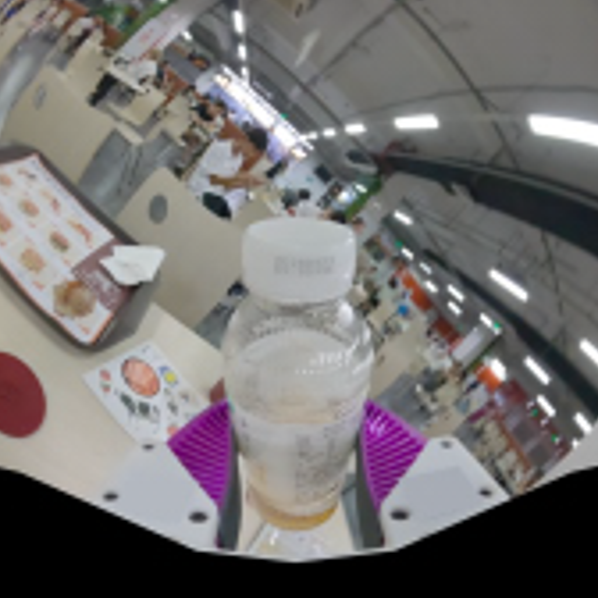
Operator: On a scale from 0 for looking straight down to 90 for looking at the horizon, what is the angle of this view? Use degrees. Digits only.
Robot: 76
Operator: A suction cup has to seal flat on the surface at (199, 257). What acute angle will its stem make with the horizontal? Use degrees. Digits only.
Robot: 15
